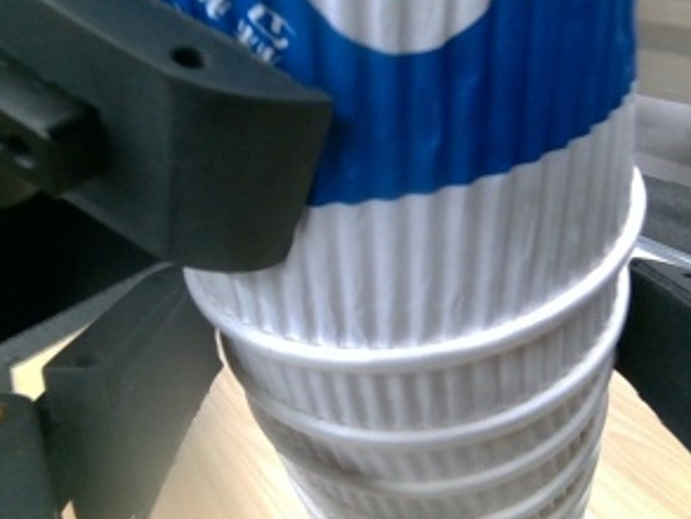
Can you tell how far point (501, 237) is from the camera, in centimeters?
Roughly 5.1 cm from the viewpoint.
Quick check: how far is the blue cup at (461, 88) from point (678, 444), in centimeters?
My estimate is 37.0 cm.
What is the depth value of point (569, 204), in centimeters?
Somewhere near 5.3 cm.
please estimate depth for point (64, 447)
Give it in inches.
Estimated at 2.6 in.
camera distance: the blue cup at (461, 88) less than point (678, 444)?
yes
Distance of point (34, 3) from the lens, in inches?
The depth is 1.6 in.
